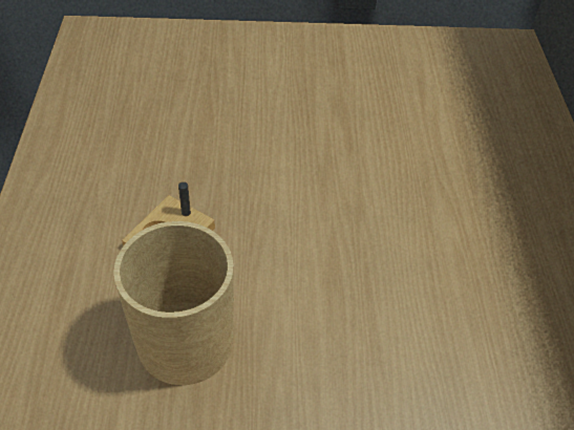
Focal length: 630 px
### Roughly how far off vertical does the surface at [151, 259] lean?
0°

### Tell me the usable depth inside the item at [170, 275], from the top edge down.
13 centimeters

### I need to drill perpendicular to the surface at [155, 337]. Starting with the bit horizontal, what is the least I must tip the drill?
0°

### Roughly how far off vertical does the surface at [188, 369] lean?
1°

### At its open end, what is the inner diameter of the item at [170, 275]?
9 centimeters

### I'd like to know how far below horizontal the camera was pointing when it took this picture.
49°

